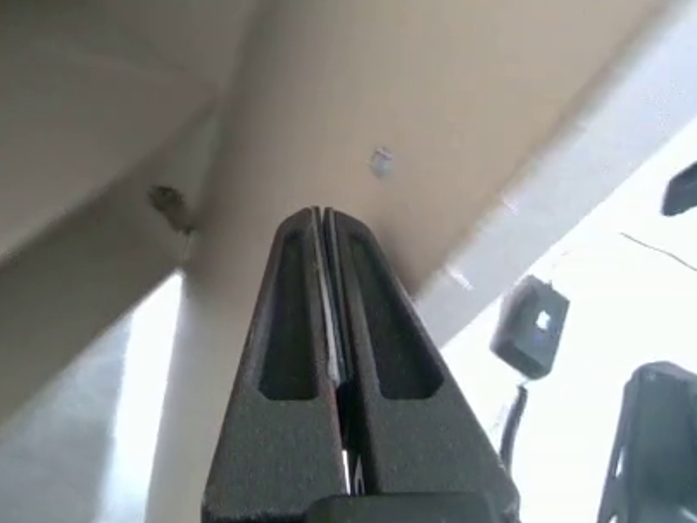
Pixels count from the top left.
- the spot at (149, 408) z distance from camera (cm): 74.5
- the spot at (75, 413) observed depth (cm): 70.3
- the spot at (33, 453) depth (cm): 65.3
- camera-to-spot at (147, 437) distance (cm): 72.2
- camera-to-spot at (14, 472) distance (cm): 63.3
